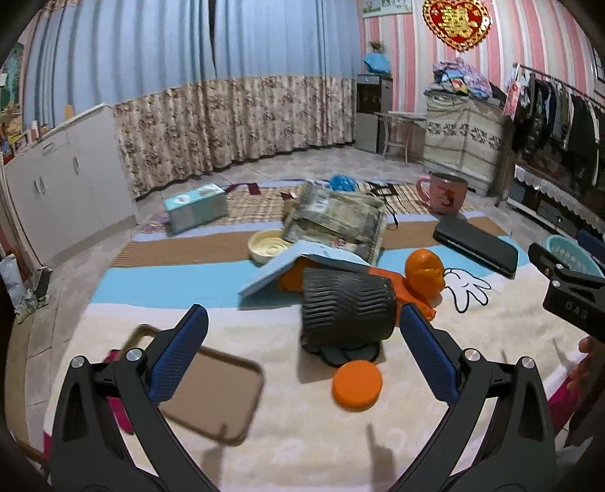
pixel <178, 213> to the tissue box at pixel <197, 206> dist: 0.036 meters
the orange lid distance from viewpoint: 0.150 meters
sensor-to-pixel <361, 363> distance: 0.165 meters
